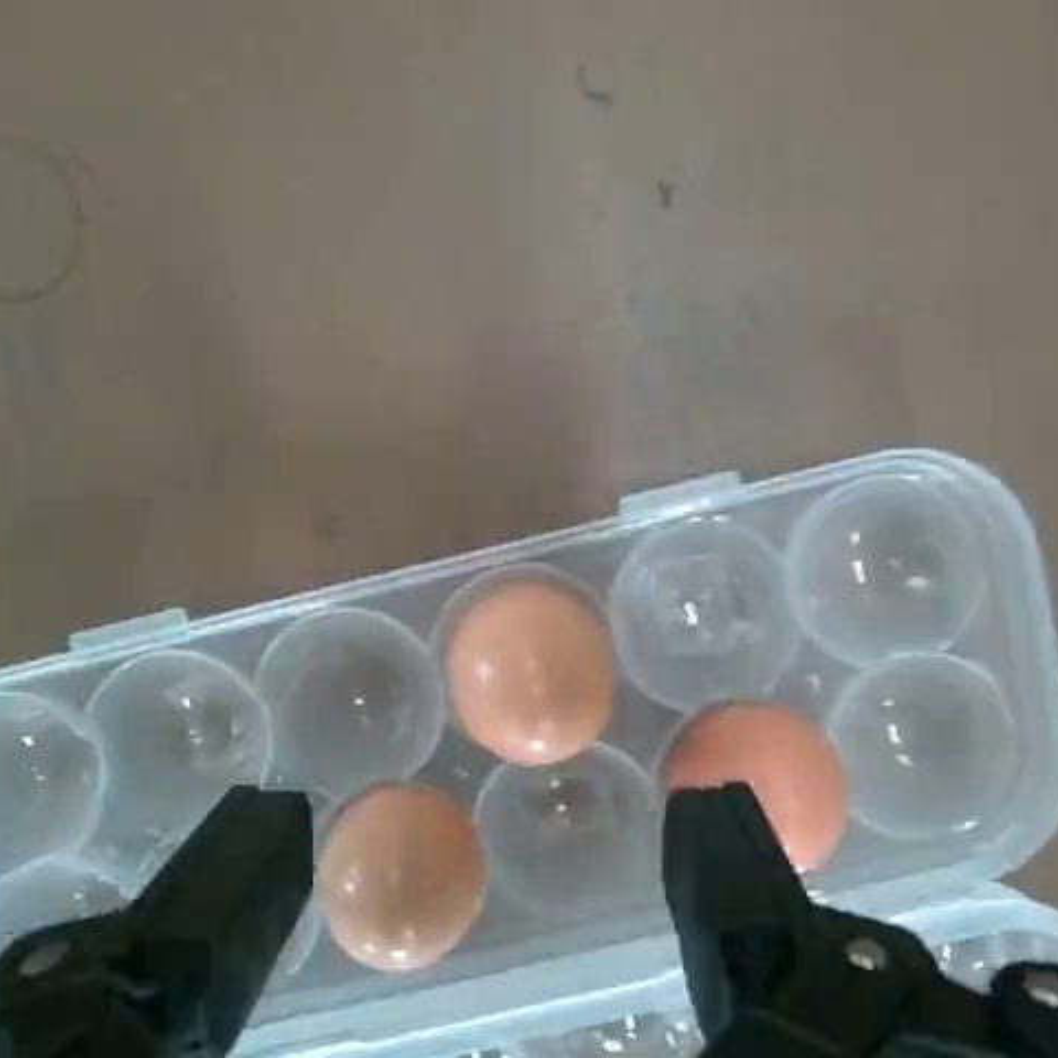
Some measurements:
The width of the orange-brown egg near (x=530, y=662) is 40 mm.
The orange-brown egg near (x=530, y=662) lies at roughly 202 mm from the camera.
